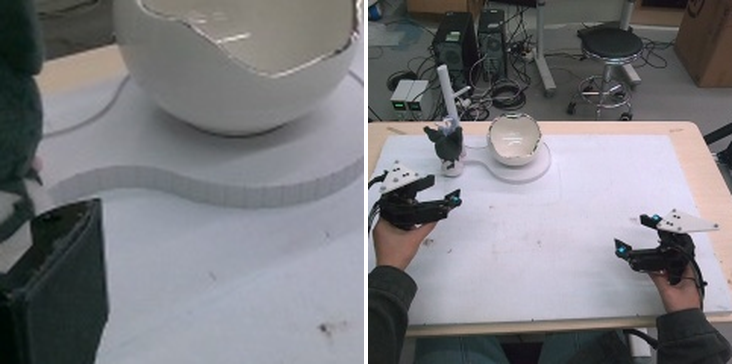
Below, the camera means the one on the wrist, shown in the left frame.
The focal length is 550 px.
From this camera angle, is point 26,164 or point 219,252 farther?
point 219,252

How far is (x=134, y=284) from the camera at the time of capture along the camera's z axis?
0.253 metres

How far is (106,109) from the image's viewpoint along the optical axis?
1.124 ft

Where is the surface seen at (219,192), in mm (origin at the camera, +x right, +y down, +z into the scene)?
(20, 6, 288)

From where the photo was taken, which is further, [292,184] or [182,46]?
[292,184]

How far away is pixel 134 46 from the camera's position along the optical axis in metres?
0.287

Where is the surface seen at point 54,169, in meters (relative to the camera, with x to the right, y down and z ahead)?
(-0.068, -0.006, 0.299)

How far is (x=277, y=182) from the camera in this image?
28.6cm

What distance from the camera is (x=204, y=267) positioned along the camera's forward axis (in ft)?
0.852

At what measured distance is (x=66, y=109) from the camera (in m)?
0.347

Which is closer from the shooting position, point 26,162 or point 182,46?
point 26,162

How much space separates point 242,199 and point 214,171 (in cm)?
2.1

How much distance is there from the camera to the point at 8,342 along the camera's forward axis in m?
0.071

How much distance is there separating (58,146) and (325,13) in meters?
0.172

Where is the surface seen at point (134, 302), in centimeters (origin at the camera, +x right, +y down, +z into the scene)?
(-2.1, 5.4, 24.6)

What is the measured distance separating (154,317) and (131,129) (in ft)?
0.413

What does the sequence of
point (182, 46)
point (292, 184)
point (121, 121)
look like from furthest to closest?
point (121, 121) > point (292, 184) > point (182, 46)

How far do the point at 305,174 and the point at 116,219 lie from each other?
0.338 feet

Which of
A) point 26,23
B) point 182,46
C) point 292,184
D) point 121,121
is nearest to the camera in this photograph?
point 26,23

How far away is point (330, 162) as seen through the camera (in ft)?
0.979

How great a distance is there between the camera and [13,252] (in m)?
0.232

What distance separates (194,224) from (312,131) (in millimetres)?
96

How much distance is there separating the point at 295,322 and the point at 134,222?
99 millimetres
